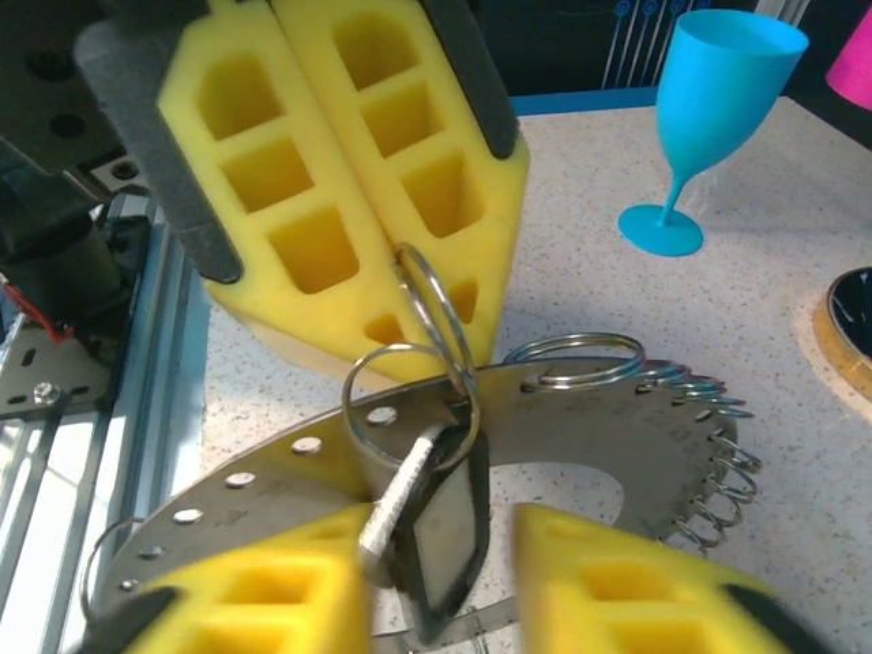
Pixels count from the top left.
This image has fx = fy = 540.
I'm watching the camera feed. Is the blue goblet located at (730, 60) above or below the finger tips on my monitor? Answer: Above.
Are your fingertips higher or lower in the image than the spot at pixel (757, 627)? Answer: Higher.
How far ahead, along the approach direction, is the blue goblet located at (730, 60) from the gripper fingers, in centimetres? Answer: 30.5 cm.
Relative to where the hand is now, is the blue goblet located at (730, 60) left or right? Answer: Right.
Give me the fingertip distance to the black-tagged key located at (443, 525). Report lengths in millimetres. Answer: 9 mm.
